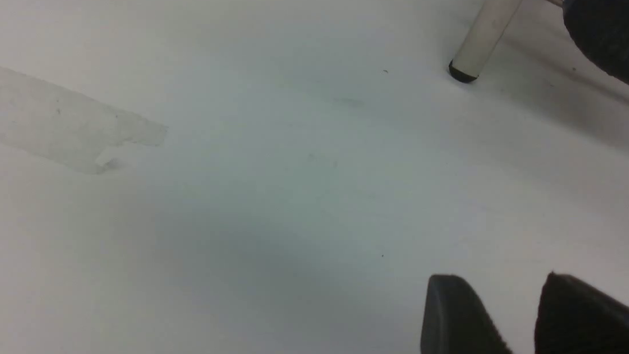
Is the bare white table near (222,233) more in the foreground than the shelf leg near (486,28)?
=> Yes
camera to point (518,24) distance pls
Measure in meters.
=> 0.491 m
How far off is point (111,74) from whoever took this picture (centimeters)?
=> 29.4 cm
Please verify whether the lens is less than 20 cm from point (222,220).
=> No
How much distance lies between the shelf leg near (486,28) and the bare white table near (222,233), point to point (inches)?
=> 9.5 in
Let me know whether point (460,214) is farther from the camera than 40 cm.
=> No
